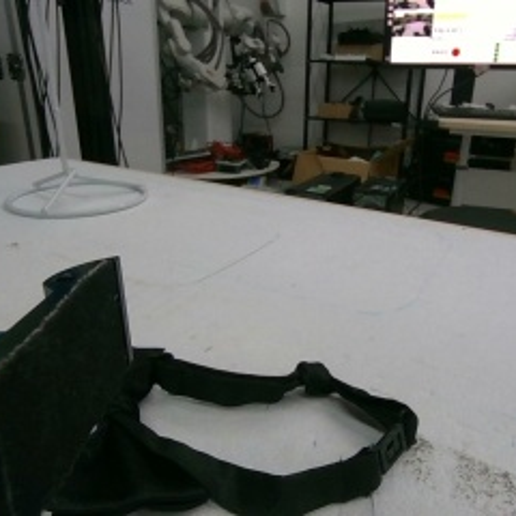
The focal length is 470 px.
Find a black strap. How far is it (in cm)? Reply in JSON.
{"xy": [250, 491], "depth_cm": 15.0}
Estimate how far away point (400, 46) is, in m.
1.643
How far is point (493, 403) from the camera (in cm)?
20.5
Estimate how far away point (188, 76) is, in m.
2.913
